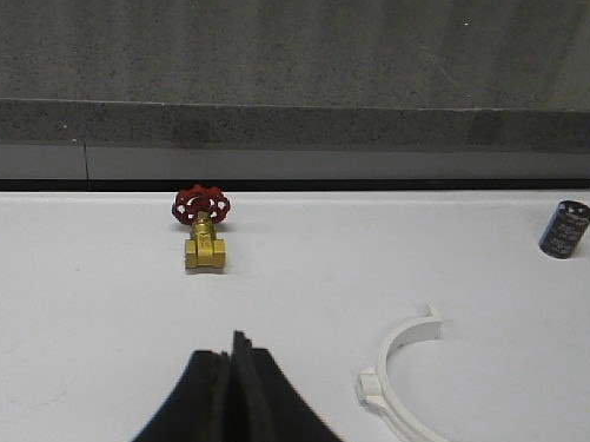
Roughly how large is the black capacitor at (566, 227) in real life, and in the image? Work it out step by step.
True span ≈ 5.3 cm
Endpoints: (549, 255), (581, 203)
Span in pixels = √((581 - 549)² + (255 - 203)²) = 61 px
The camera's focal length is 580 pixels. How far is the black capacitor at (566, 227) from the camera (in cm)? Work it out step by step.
Depth = focal length · true span / span in pixels = 580 · 5.3 / 61 = 50.4 cm
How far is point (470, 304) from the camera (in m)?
0.480
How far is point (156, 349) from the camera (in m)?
0.422
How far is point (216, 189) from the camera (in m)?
0.511
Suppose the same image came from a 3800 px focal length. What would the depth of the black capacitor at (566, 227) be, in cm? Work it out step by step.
Depth = focal length · true span / span in pixels = 3800 · 5.3 / 61 = 330.2 cm
